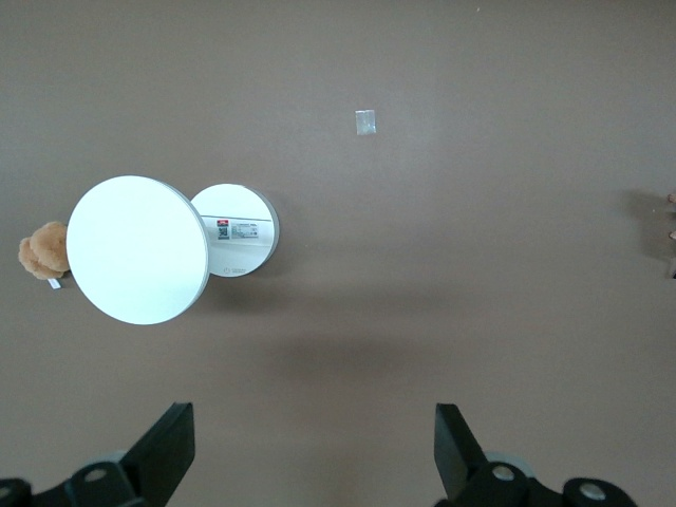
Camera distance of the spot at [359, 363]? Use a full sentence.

The estimated depth of the spot at [359, 363] from the camera is 22.3 inches.

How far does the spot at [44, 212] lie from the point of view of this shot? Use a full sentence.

Measured from the camera, the spot at [44, 212] is 21.6 inches away.

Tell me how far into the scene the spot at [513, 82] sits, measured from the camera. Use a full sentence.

The estimated depth of the spot at [513, 82] from the camera is 20.2 inches.

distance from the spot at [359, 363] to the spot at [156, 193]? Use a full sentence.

Taking depth into account, the spot at [359, 363] and the spot at [156, 193] are 14.3 inches apart.

